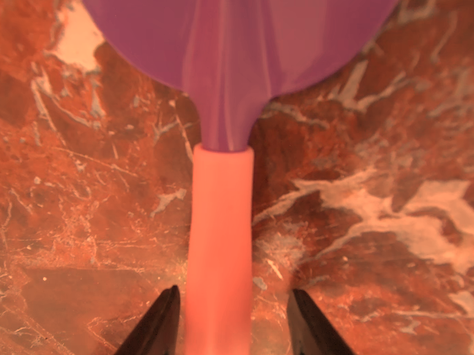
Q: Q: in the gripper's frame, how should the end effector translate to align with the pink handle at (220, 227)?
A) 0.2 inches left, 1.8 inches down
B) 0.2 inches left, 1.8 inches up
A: B
